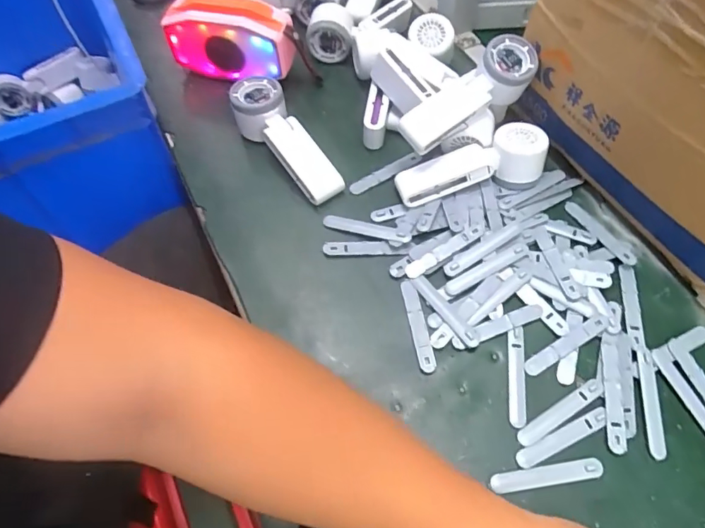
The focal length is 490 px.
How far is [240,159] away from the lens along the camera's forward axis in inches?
22.60

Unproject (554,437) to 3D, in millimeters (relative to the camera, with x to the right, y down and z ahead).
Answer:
(173, 148, 418)

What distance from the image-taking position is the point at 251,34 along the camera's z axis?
0.560 metres

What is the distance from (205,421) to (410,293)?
0.896 ft

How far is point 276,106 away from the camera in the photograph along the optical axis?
1.776ft

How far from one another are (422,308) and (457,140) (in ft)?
0.628

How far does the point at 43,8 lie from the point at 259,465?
0.845 m

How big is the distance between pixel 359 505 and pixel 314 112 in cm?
46.6

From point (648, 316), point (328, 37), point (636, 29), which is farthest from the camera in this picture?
point (328, 37)

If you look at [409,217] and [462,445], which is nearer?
[462,445]

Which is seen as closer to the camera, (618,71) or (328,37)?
(618,71)

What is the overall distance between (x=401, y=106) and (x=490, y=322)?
263 mm

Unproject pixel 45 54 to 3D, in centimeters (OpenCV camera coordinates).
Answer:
(-51.2, -35.2, 85.5)

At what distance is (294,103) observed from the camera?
62.8 cm

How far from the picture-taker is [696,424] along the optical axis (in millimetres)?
417

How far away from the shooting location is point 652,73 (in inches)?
15.19

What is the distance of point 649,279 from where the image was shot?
19.12 inches

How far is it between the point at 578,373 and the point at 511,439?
90mm

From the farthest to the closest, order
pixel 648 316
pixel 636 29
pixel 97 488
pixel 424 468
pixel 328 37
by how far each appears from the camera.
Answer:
pixel 328 37
pixel 648 316
pixel 97 488
pixel 636 29
pixel 424 468

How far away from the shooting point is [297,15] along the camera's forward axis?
2.226 ft

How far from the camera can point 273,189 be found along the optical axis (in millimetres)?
549

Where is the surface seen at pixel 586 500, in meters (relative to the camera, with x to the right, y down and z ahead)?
(0.191, 0.192, 0.397)

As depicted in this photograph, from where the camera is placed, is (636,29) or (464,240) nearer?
(636,29)
